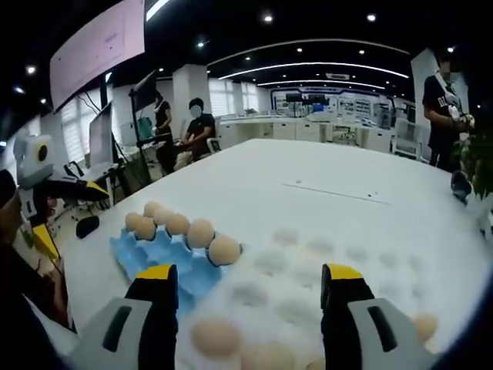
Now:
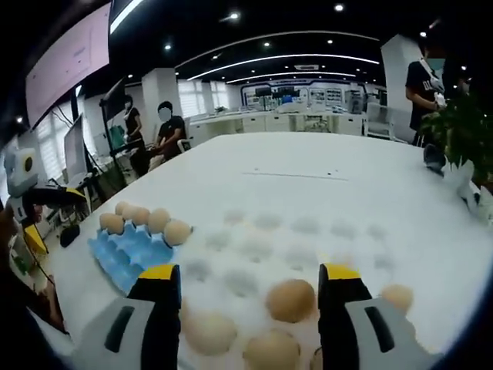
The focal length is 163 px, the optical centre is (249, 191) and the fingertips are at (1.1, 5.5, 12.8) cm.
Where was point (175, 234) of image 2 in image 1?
[221, 252]
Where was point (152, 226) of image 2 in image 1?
[193, 238]
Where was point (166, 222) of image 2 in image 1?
[212, 237]
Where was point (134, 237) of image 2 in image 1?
[168, 247]
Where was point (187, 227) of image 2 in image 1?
[235, 244]
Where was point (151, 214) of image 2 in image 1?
[191, 225]
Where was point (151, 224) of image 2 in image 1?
[191, 236]
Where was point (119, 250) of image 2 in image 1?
[150, 262]
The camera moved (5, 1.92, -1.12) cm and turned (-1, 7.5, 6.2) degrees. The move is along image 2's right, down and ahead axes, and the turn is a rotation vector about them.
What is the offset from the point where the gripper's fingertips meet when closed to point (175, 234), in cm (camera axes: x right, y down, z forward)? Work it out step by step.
Match in image 1: (221, 252)
Lens distortion: too large to triangulate
Estimated depth ≈ 20.0 cm
Right of the camera ≈ -10.1 cm
Down from the camera ≈ 6.0 cm
From the fingertips = (right, down, depth) - fingertips = (-10.1, 6.0, 20.0) - (1.1, 5.5, 12.8) = (-11.2, 0.5, 7.2) cm
Between the fingers? no
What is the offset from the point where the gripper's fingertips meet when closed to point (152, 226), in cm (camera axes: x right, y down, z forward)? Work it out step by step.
Match in image 1: (193, 238)
Lens distortion: too large to triangulate
Estimated depth ≈ 21.9 cm
Right of the camera ≈ -15.1 cm
Down from the camera ≈ 5.5 cm
From the fingertips = (right, down, depth) - fingertips = (-15.1, 5.5, 21.9) - (1.1, 5.5, 12.8) = (-16.2, 0.0, 9.1) cm
Between the fingers? no
